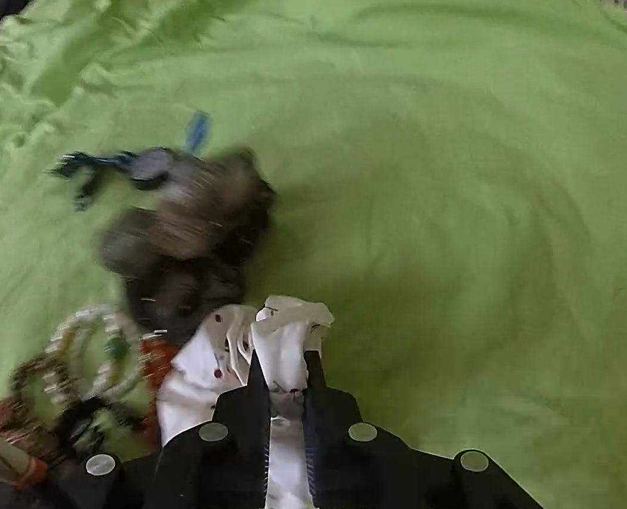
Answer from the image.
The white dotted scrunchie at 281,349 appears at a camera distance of 10.9 cm.
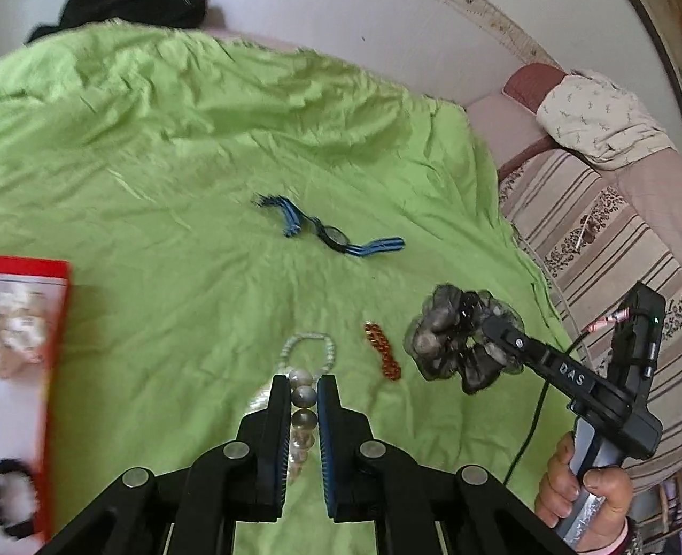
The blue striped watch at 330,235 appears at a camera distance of 44.8 cm.
